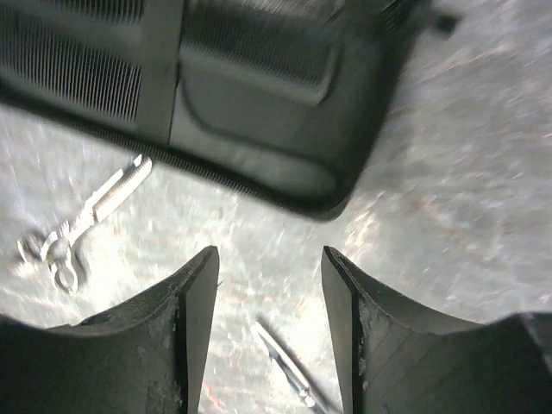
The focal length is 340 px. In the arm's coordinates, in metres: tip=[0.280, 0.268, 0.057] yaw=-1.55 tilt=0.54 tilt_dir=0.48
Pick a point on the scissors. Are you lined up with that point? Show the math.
Scissors: at (53, 249)
Going straight down, the gripper lands at: (291, 215)
Error right in the image ≈ -0.184 m
Error up in the image ≈ -0.048 m
Image right, in the arm's axes = (cos(yaw), sin(yaw)) = (cos(-1.55), sin(-1.55)) = (0.021, -1.000)
Image up, in the arm's axes = (-sin(yaw), cos(yaw)) = (1.000, 0.021)
Move = error right × image right + error up × image up = -0.184 × (0.021, -1.000) + (-0.048) × (1.000, 0.021) = (-0.052, 0.183) m
Target = tip + move = (0.280, 0.268) + (-0.052, 0.183) = (0.228, 0.451) m
Distance to move = √((-0.052)² + 0.183²) = 0.190 m
Lined up (within 0.02 m)? 0.190 ≥ 0.02, so no
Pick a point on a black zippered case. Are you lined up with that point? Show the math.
Black zippered case: at (263, 103)
Going straight down, the gripper lands at: (291, 215)
Error right in the image ≈ -0.011 m
Error up in the image ≈ 0.061 m
Image right, in the arm's axes = (cos(yaw), sin(yaw)) = (cos(-1.55), sin(-1.55)) = (0.021, -1.000)
Image up, in the arm's axes = (-sin(yaw), cos(yaw)) = (1.000, 0.021)
Move = error right × image right + error up × image up = -0.011 × (0.021, -1.000) + 0.061 × (1.000, 0.021) = (0.061, 0.012) m
Target = tip + move = (0.280, 0.268) + (0.061, 0.012) = (0.341, 0.280) m
Distance to move = √(0.061² + 0.012²) = 0.062 m
Lined up (within 0.02 m)? 0.062 ≥ 0.02, so no
